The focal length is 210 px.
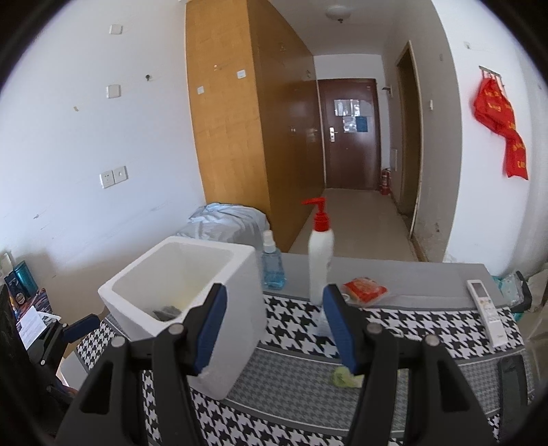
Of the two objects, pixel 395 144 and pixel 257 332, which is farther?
pixel 395 144

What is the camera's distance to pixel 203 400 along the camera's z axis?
0.218 m

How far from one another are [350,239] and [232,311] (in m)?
1.996

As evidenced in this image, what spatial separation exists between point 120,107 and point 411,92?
2.792 metres

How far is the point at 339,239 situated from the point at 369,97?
259.8 cm

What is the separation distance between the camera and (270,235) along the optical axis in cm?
39.6

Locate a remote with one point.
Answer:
(486, 305)

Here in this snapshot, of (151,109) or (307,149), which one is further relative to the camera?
(307,149)

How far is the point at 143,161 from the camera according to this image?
1.070 metres

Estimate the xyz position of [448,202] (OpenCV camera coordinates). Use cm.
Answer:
(113.2, -19.8, 100.6)

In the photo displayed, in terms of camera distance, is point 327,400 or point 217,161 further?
point 217,161

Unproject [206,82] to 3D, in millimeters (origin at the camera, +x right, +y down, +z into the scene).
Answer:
(-500, -1110, 1199)

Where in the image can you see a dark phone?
(510, 374)

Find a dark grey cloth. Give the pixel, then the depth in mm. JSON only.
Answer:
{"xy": [167, 313], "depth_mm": 302}

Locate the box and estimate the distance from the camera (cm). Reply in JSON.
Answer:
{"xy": [178, 285], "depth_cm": 34.1}

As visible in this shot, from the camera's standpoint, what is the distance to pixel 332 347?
0.949 feet

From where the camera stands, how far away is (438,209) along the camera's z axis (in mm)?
1186

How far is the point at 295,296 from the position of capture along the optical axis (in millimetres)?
407

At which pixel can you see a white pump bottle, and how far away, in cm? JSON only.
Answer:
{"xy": [320, 260], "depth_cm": 33.6}

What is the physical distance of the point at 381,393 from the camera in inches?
1.71

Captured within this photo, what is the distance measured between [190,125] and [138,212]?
0.789 meters

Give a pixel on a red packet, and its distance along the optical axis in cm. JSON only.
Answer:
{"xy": [365, 289], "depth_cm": 36.3}

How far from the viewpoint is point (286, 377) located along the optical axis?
0.825ft
